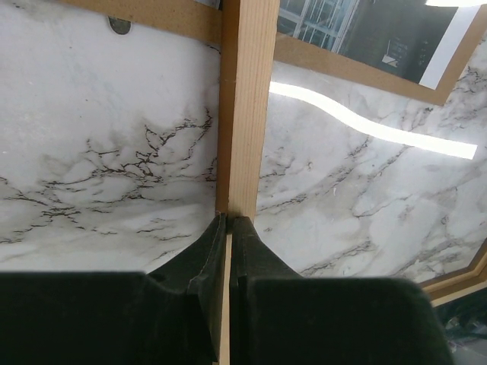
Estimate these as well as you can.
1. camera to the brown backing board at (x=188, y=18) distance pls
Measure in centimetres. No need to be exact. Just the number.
12
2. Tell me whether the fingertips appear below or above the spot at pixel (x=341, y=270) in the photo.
Above
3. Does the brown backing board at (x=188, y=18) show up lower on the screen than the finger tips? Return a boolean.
False
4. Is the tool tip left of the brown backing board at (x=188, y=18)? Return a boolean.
False
